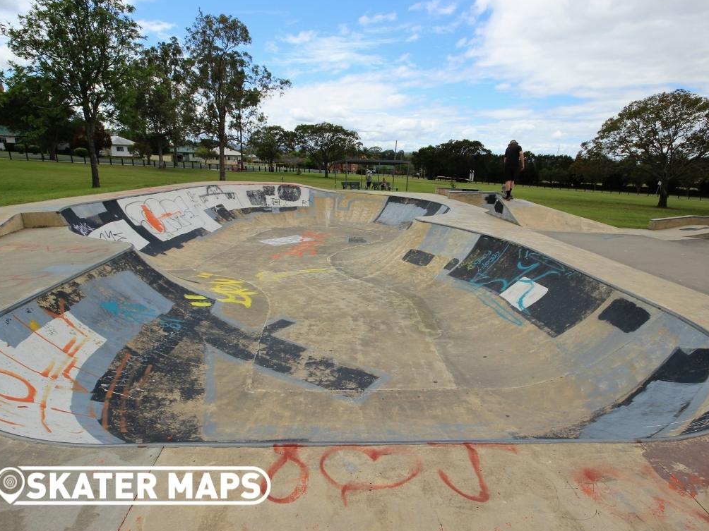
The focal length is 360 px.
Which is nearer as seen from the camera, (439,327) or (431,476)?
(431,476)

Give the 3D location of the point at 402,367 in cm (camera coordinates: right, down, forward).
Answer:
(87, 186, 663)

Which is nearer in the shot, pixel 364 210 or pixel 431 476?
pixel 431 476

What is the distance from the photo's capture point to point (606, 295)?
6.62 m

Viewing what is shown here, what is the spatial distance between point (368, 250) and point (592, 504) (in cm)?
1320

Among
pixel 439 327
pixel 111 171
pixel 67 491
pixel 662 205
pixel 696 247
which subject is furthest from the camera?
pixel 111 171

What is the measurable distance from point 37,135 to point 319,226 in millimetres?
17235

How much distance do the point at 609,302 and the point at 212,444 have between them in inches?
263

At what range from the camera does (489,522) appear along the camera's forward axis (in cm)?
256

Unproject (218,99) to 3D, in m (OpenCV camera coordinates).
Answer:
(-13.19, -16.11, 35.15)

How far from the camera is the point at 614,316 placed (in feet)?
20.4

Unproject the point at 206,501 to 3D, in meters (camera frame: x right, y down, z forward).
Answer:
(-1.09, 1.74, 2.67)

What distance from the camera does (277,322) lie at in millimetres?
8461

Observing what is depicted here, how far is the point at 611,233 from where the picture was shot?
542 inches

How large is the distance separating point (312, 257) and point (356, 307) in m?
5.51

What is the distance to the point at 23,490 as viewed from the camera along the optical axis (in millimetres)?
2523

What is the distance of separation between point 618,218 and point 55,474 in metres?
26.0

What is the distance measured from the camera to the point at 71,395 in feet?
14.7

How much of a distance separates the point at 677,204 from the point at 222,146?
4601cm

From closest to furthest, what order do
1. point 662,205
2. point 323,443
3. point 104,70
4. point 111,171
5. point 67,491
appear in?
point 67,491, point 323,443, point 104,70, point 662,205, point 111,171

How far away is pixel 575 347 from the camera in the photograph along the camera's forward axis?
20.9ft

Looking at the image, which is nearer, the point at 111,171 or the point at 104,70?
the point at 104,70

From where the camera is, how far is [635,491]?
2.80m
